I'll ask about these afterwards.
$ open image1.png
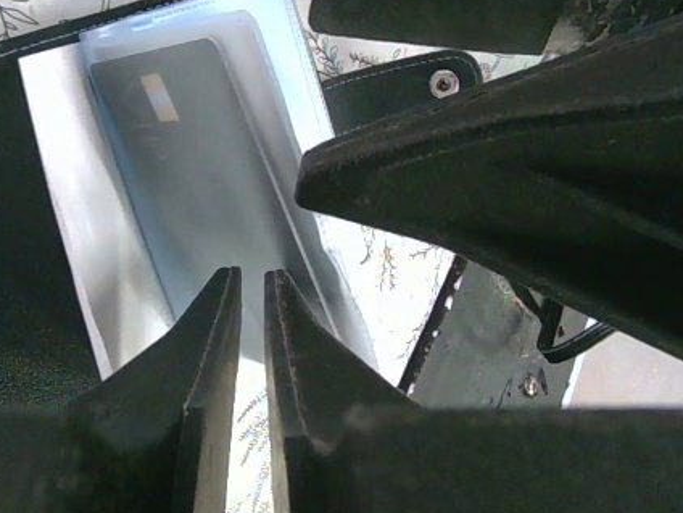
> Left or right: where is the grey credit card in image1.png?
left
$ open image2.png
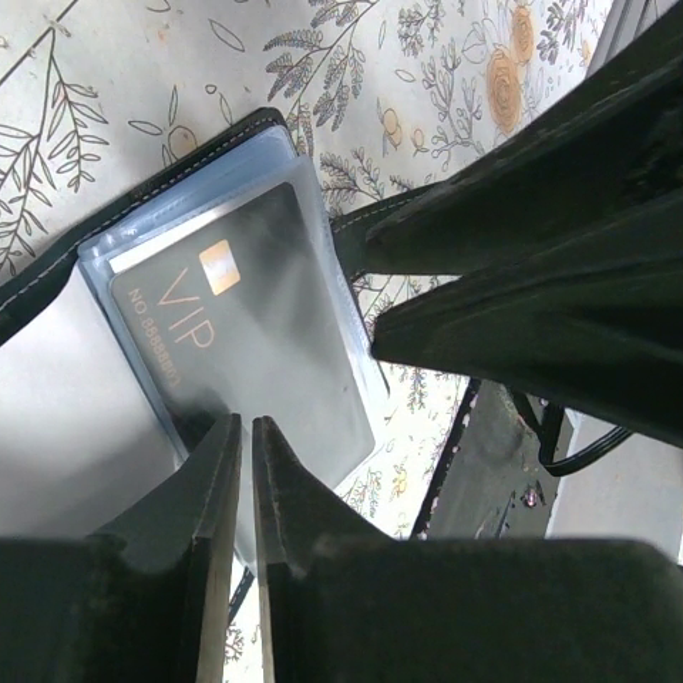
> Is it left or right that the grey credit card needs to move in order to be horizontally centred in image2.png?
right
